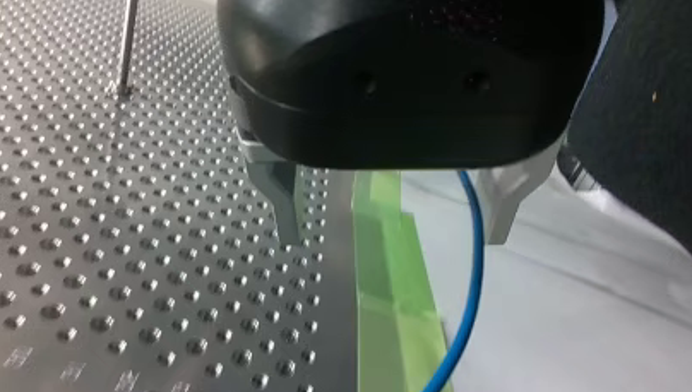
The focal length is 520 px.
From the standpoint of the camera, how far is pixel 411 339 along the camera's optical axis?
276 mm

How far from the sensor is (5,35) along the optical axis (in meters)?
0.436

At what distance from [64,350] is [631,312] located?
0.380 metres

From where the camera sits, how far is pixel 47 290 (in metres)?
0.224

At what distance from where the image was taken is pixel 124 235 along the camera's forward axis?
0.271m

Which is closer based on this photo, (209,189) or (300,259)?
(300,259)

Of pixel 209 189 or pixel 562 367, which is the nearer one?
pixel 562 367

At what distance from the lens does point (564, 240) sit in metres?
0.475

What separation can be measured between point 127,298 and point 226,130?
20.9 cm

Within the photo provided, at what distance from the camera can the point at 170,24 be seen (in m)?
0.612

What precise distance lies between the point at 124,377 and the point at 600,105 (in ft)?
2.350

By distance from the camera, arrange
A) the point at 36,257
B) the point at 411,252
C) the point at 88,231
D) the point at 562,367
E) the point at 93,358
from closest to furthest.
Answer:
the point at 93,358 → the point at 36,257 → the point at 88,231 → the point at 562,367 → the point at 411,252

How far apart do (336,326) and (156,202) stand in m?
0.129

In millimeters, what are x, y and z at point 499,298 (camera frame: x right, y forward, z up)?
(103, 347, -69)

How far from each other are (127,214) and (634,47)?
0.666 metres

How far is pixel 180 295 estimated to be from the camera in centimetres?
24.8

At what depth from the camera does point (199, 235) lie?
0.294 meters

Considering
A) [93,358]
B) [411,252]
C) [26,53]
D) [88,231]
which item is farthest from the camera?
[26,53]

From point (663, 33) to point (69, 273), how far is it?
26.96 inches

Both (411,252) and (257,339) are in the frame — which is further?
(411,252)

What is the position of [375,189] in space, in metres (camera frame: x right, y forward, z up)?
(0.024, 0.421, 0.006)

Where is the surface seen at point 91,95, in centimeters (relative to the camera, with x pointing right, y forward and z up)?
(-18.8, 39.2, 7.5)

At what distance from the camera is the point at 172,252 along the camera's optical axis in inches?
10.72
